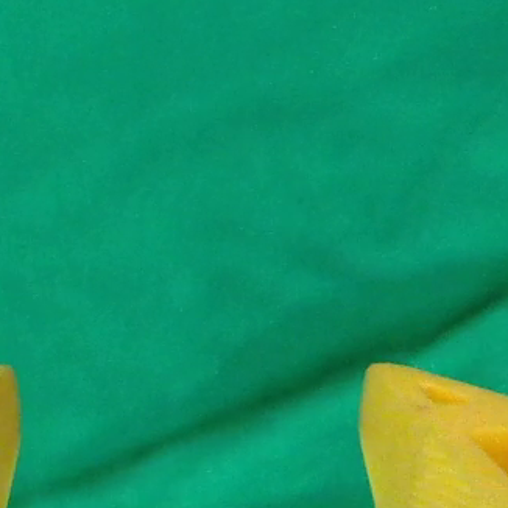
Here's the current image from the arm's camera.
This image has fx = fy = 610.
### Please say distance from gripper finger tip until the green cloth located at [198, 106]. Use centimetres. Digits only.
9.7

